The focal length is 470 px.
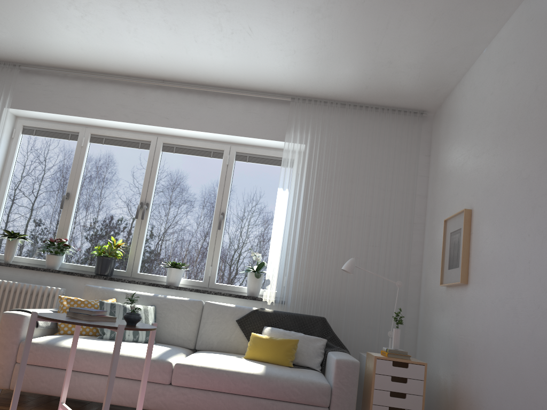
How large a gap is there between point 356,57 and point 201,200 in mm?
2033

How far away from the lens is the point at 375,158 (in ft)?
14.7

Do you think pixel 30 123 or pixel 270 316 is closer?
pixel 270 316

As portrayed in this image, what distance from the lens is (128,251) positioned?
4.68m

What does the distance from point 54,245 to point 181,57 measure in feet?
6.93

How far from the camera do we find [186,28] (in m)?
3.71

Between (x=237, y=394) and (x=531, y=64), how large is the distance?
2.68 metres

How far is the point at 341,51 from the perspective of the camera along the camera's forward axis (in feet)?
12.3

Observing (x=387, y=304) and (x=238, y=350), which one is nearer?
(x=238, y=350)

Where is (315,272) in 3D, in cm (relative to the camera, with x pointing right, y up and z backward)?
(38, -53, -427)

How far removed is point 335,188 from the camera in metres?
4.44

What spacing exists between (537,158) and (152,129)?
138 inches

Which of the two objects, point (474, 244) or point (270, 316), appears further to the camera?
point (270, 316)

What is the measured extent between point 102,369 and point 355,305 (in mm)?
2164

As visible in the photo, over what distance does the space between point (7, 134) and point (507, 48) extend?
4588 millimetres

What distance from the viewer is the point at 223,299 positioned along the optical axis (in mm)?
4323

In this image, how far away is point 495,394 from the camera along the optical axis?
2.62 m

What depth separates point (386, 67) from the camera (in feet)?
12.8

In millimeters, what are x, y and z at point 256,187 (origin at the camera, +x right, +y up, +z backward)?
(-170, 259, -4787)

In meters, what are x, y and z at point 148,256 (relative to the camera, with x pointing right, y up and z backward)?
(-1.23, -0.43, -4.67)

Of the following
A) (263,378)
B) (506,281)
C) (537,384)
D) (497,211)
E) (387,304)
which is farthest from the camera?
(387,304)

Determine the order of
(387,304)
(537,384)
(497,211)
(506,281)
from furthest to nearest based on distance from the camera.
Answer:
(387,304), (497,211), (506,281), (537,384)

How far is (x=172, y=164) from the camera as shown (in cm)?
485
